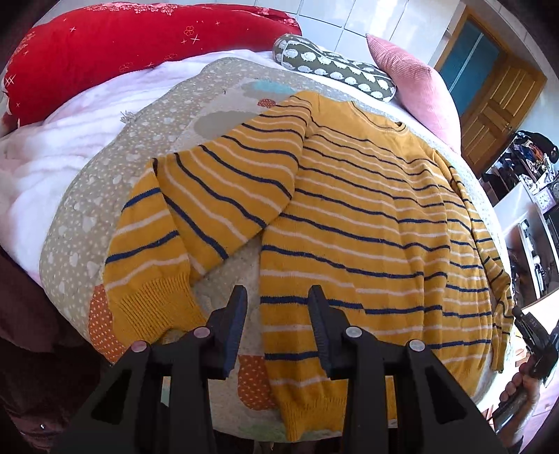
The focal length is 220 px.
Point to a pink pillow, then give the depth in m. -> (416,84), 0.391 metres
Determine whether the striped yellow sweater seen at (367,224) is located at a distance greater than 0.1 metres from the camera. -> yes
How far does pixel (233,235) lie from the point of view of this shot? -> 0.170 metres
